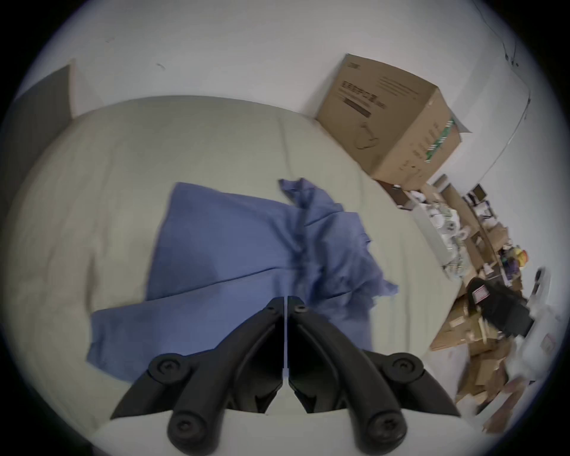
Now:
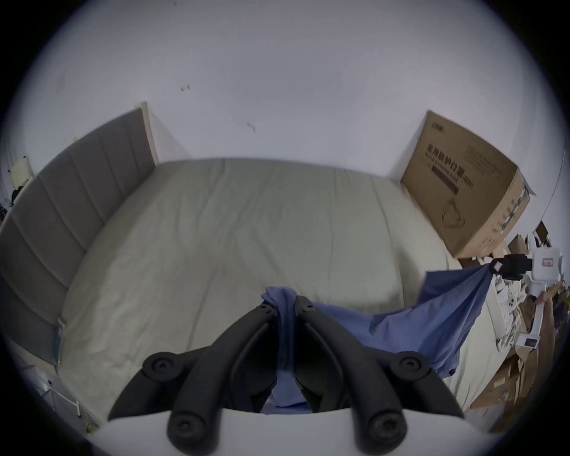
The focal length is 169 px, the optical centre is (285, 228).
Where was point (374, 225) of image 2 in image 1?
[268, 134]
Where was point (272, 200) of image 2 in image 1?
[164, 118]
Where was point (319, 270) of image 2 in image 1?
[190, 157]
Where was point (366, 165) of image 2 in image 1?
[276, 100]
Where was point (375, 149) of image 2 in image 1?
[285, 84]
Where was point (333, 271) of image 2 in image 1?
[205, 158]
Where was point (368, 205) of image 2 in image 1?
[267, 122]
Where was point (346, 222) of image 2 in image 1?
[234, 129]
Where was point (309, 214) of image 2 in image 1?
[196, 124]
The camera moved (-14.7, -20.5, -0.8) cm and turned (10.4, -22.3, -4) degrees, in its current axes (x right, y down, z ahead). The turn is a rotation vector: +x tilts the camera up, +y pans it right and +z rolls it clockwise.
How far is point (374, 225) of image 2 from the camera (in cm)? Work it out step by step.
In image 1: (268, 134)
Lens distortion: too large to triangulate
Estimated depth ≈ 54.8 cm
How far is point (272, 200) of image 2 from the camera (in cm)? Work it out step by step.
In image 1: (164, 118)
Lens distortion: too large to triangulate
Estimated depth ≈ 57.5 cm
